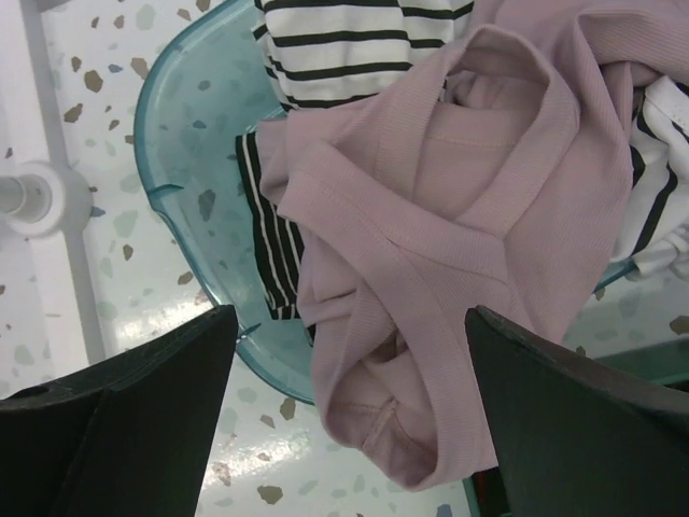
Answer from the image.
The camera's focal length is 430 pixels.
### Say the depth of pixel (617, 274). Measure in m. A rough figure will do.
Pixel (617, 274) lies at roughly 0.23 meters from the camera.

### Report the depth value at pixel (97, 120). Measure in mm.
The distance from the camera to pixel (97, 120) is 337 millimeters.

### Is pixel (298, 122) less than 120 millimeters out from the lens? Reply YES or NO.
NO

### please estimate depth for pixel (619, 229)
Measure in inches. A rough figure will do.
Pixel (619, 229) has a depth from the camera of 9 inches.

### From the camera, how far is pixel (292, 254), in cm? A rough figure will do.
The camera is separated from pixel (292, 254) by 30 centimeters.

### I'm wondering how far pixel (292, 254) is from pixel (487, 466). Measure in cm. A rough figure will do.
Going straight from pixel (487, 466) to pixel (292, 254) covers 18 centimeters.

